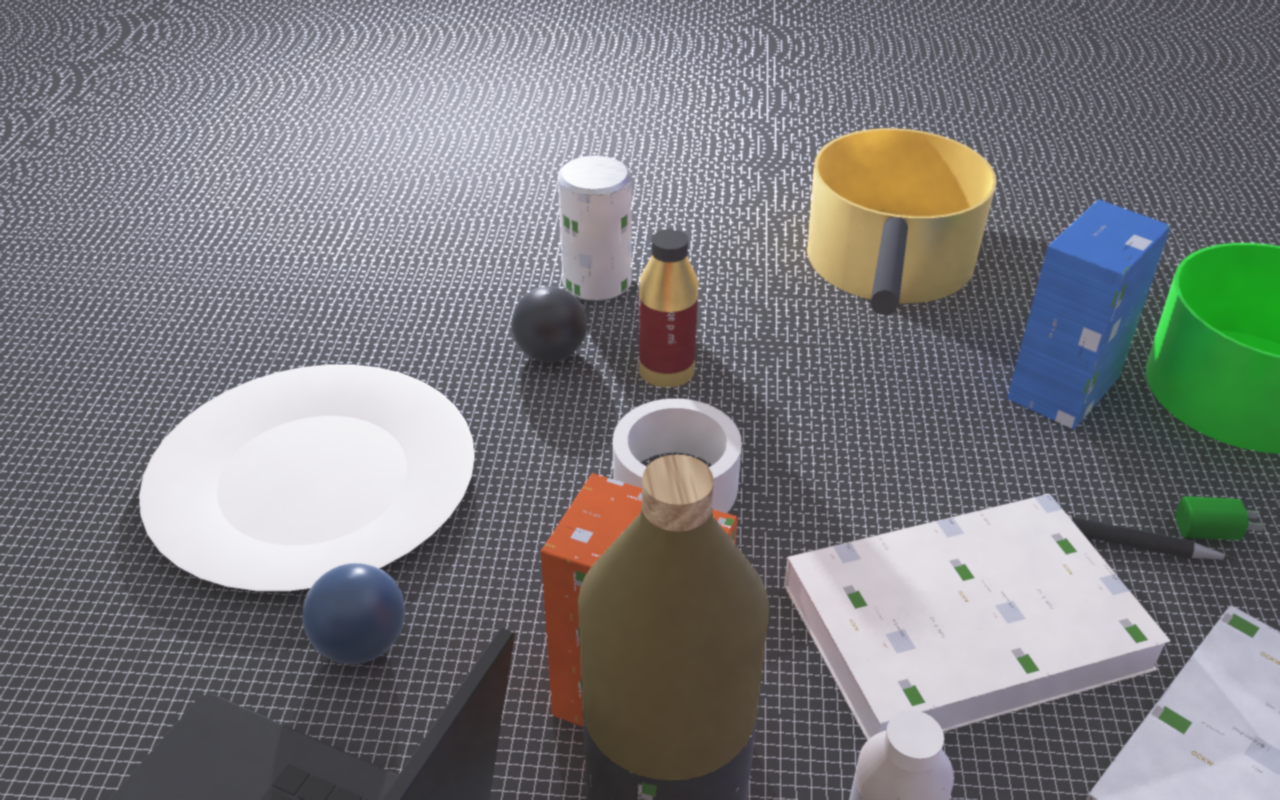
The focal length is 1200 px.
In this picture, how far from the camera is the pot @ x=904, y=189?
roughly 48.5 inches
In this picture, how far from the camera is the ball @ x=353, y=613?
roughly 30.2 inches
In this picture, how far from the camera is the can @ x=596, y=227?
roughly 42.2 inches
